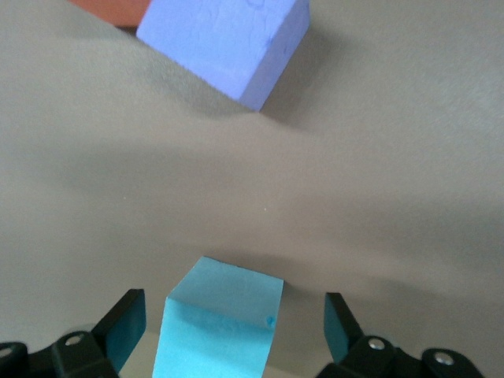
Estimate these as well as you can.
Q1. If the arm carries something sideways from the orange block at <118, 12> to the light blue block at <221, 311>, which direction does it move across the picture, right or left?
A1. right

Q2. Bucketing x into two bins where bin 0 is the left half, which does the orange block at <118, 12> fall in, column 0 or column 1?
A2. column 0

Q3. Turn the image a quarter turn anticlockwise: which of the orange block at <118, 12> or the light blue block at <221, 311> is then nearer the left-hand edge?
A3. the orange block

